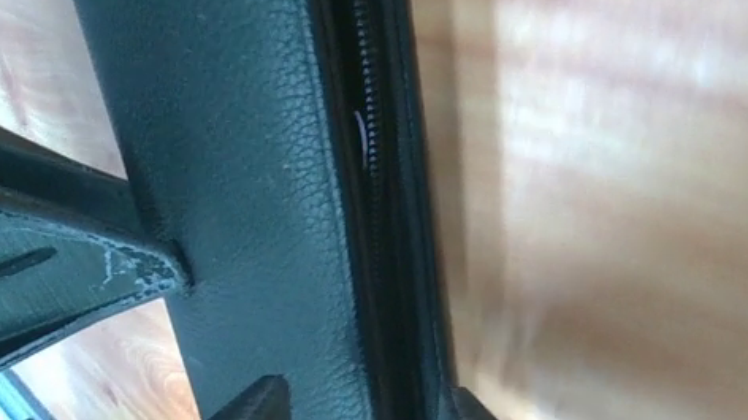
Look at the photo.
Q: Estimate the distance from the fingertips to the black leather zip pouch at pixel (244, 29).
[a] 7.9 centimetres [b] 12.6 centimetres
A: a
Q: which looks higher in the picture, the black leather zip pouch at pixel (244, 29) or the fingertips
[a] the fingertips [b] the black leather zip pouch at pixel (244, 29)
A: b
